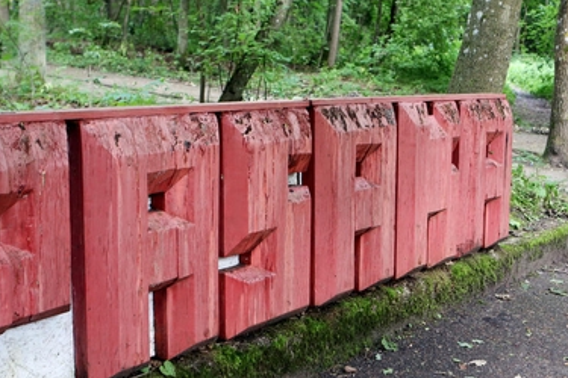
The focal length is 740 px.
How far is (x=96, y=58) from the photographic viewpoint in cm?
998

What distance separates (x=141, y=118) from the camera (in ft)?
8.51

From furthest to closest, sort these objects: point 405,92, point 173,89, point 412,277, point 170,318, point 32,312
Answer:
point 405,92 > point 173,89 > point 412,277 > point 170,318 > point 32,312

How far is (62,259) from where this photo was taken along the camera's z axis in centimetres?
234

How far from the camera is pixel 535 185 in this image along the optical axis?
21.1 feet

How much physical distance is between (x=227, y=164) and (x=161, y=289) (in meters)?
0.56

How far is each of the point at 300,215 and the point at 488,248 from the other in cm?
208

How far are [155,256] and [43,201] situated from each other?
1.55 ft

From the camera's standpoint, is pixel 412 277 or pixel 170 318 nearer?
pixel 170 318

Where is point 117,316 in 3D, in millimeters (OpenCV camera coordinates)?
(-559, 430, 2507)

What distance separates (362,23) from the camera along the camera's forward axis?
75.4ft

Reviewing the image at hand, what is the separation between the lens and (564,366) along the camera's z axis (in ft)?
12.2

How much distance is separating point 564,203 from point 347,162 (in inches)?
140

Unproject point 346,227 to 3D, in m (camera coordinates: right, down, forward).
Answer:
(0.30, 0.18, 3.50)

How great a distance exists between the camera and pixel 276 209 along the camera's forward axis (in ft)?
10.1

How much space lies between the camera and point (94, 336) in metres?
2.45

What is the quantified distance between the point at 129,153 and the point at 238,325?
0.91 meters

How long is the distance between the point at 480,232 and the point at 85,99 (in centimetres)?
505

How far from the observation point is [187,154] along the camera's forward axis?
2.73 meters

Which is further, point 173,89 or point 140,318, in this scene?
point 173,89

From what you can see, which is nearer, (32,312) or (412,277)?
(32,312)

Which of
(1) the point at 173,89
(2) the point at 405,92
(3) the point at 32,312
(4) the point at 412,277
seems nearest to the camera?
(3) the point at 32,312

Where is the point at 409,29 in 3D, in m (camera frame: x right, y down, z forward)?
(2.84, -3.61, 16.61)
